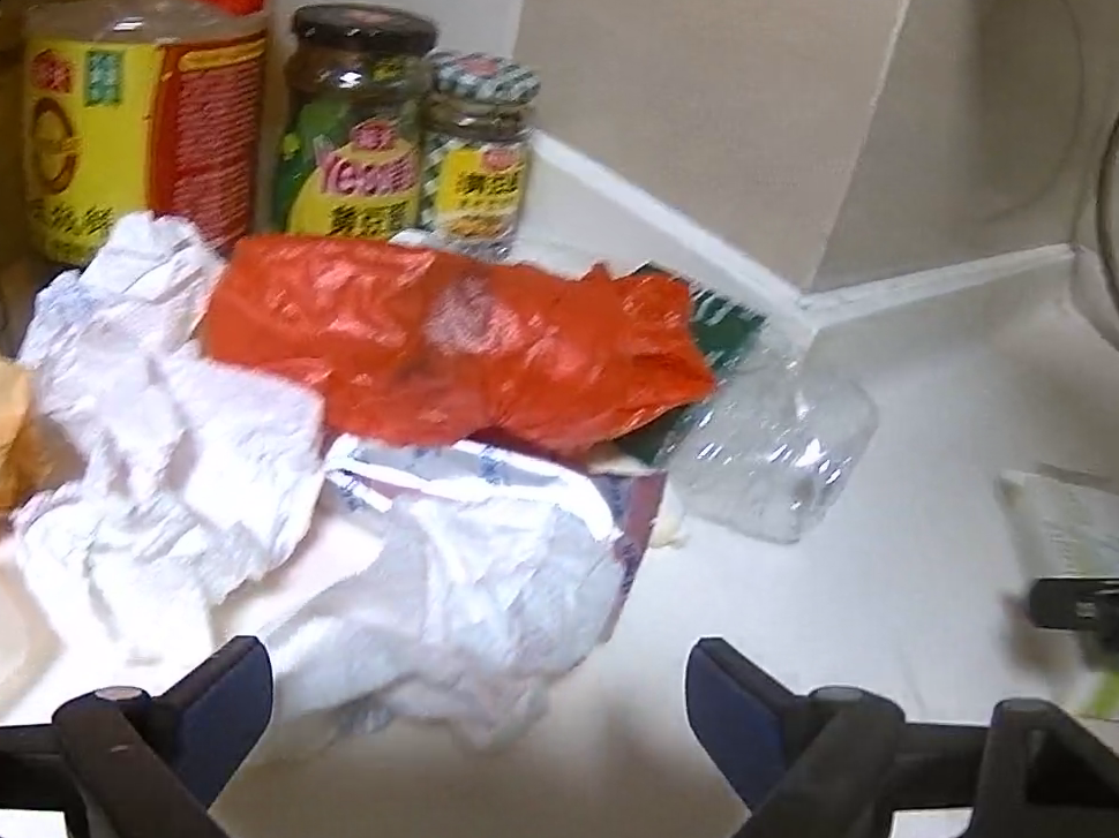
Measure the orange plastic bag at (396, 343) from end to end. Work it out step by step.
Physical span ~ 15.9 cm
Edges: (204, 321), (713, 380)
Apparent span = sqrt((713 - 204)**2 + (380 - 321)**2) = 512 px
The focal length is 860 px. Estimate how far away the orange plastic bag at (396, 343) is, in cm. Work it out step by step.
Depth = focal length * physical span / apparent span = 860 * 15.9 / 512 = 26.7 cm
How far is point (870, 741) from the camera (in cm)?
8.4
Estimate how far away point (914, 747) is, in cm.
8.4
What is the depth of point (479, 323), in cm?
24.1
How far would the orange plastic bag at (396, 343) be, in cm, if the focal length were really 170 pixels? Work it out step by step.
Depth = focal length * physical span / apparent span = 170 * 15.9 / 512 = 5.3 cm
